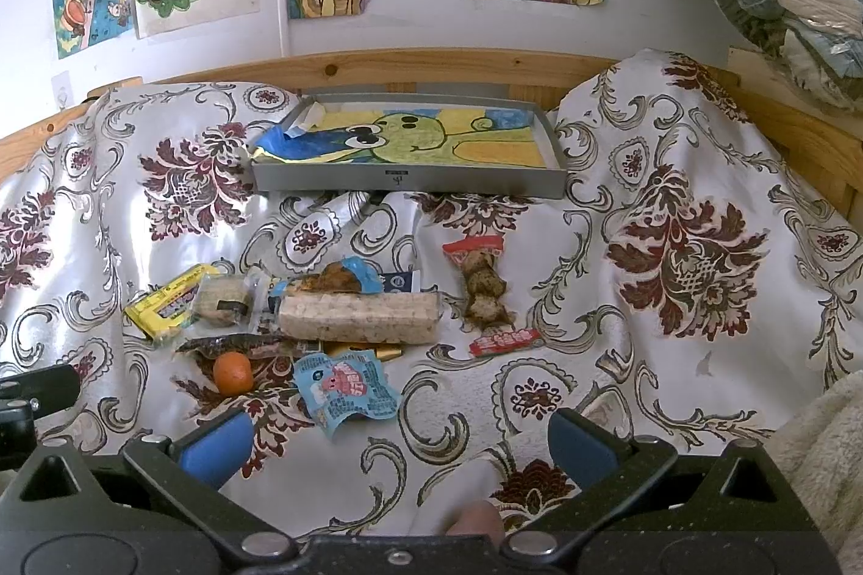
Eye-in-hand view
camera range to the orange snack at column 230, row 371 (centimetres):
33
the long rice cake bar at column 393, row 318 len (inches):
5
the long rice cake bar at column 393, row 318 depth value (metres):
0.36
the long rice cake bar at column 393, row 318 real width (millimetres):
38
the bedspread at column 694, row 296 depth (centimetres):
31
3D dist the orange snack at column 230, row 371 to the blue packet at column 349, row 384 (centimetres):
10
